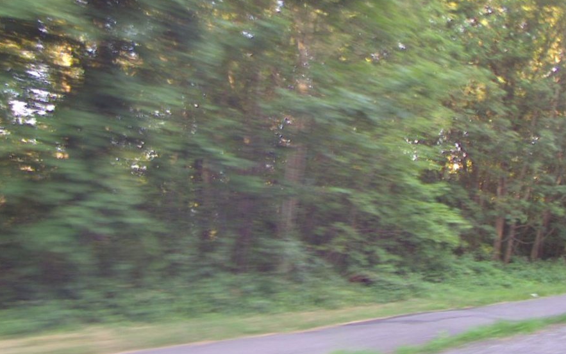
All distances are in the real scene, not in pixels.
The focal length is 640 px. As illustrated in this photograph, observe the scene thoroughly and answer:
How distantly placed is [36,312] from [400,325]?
20.4 feet

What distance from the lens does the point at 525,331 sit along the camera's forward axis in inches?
463

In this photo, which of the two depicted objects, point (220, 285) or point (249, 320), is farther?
point (220, 285)

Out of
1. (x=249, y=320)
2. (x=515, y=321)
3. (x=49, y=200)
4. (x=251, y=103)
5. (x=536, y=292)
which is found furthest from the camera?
(x=536, y=292)

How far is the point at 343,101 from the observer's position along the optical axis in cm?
1212

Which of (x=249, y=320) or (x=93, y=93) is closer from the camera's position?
(x=93, y=93)

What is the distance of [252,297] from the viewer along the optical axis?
12.4 m

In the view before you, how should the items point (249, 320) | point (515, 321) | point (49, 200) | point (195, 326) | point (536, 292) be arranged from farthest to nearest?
1. point (536, 292)
2. point (515, 321)
3. point (249, 320)
4. point (195, 326)
5. point (49, 200)

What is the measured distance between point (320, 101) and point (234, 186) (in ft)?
8.26

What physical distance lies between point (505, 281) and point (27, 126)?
16.3 metres

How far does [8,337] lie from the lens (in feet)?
27.1

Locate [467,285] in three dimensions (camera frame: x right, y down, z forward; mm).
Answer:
(5130, 2982, 18634)

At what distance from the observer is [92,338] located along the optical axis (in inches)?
331

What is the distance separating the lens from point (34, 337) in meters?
8.19

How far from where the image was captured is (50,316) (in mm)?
9026

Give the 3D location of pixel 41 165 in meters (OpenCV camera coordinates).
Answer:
(-3.57, -0.17, 9.10)

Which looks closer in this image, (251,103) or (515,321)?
(515,321)

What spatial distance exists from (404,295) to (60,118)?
9.76 meters

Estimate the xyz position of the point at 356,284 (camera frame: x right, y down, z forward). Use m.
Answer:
(1.80, 2.61, 16.29)

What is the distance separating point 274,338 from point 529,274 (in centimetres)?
1551

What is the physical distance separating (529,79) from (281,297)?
16097 millimetres

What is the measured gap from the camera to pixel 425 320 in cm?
1217

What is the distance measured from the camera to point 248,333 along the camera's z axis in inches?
396
